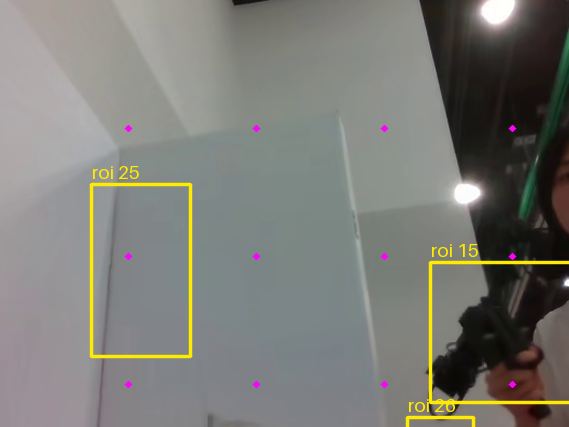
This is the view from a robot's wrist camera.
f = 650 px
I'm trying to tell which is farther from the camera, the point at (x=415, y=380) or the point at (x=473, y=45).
The point at (x=473, y=45).
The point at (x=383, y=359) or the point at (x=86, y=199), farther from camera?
The point at (x=383, y=359).
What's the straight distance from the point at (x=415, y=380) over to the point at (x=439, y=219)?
0.50 metres.
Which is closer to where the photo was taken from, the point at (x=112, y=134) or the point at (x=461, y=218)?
The point at (x=112, y=134).
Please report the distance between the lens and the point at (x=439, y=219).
1.99 metres.
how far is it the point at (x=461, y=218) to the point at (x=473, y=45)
2.13 metres.
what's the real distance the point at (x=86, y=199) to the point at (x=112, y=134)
0.20 metres.
